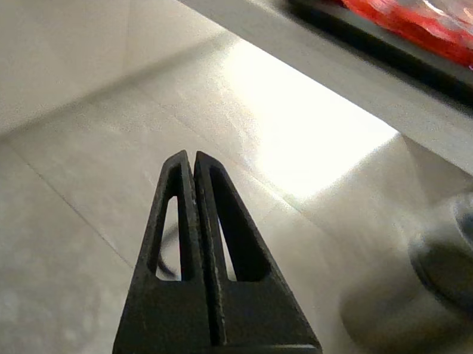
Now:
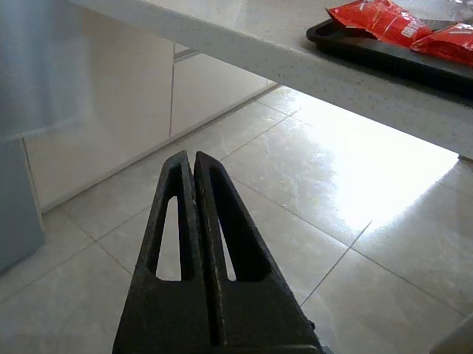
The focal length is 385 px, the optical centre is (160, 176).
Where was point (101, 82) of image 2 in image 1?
[57, 9]
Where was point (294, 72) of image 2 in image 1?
[259, 29]
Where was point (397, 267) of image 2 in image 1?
[326, 221]
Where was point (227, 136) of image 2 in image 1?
[183, 83]
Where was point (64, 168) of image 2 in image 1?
[12, 99]
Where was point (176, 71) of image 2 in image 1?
[134, 7]
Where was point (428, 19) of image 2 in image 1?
out of view
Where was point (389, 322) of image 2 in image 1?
[311, 270]
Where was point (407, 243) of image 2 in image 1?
[338, 201]
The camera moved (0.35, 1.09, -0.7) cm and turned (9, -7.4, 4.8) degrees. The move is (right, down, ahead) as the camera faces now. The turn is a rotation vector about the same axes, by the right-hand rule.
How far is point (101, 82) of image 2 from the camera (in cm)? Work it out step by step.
Same point in image 1: (57, 9)
Lens distortion: small
Without the rotation = (57, 9) rotated by (-9, 7.4, -4.8) degrees = (103, 86)
Parallax in y = 86 - 82 = 4 px, too small to triangulate
Estimated depth ≈ 111.1 cm
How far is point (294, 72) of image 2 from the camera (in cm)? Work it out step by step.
Same point in image 1: (259, 29)
Lens distortion: small
Without the rotation = (259, 29) rotated by (-9, 7.4, -4.8) degrees = (298, 81)
Parallax in y = 81 - 72 = 9 px, too small to triangulate
Estimated depth ≈ 36.6 cm
